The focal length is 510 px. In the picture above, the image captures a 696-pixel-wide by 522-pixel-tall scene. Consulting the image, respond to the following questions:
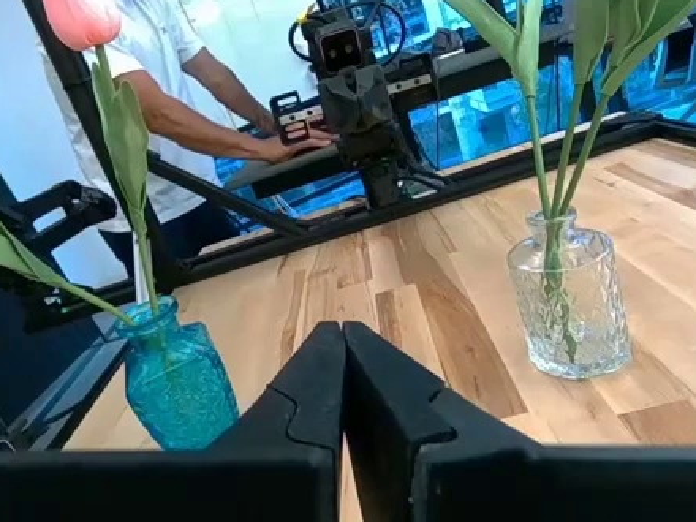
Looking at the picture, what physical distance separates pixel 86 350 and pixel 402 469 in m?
3.696

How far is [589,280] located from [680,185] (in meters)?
0.329

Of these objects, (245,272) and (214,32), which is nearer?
(245,272)

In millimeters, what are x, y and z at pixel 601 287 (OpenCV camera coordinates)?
(154, 16, 332)

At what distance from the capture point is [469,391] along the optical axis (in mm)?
375

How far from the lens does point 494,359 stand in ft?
1.309

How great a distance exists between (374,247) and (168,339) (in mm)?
392

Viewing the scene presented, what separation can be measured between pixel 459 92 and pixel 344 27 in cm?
58.2

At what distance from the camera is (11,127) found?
265.0cm

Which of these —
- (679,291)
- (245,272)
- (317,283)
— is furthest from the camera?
(245,272)

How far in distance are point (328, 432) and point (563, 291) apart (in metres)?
0.304

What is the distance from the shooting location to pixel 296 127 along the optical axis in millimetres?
592

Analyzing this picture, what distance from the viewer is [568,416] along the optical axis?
0.328 m

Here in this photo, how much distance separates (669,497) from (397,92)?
59.2cm

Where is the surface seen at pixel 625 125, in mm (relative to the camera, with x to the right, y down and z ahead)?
(390, -192, 765)

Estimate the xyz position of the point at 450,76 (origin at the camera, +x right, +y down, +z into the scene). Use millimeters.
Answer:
(206, -378, 1075)

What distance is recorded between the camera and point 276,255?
792 millimetres

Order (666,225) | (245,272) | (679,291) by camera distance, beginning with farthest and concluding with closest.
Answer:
(245,272) → (666,225) → (679,291)

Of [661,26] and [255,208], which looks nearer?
[661,26]

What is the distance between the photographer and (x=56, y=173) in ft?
9.279

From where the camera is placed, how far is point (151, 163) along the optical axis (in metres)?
0.731

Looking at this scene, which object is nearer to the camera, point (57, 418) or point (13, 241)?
point (13, 241)

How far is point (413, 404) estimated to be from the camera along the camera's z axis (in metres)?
0.071
